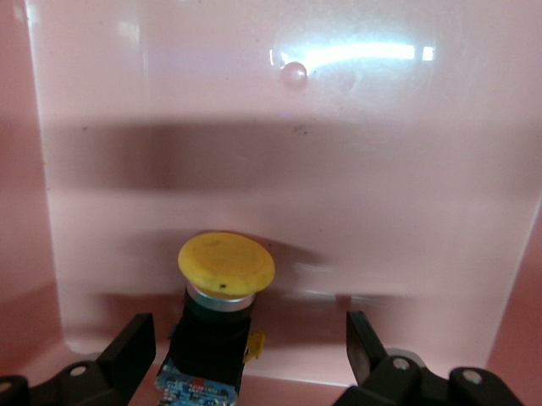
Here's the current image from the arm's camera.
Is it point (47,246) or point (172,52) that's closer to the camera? Closer: point (172,52)
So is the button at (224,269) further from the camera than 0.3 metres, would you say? no
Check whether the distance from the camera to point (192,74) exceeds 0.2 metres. no
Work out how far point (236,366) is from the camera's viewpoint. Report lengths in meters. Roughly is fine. Depth: 0.14 metres.
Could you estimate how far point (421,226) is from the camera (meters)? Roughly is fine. I'd say 0.14 metres.
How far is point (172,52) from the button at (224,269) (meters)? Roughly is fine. roughly 0.09 metres
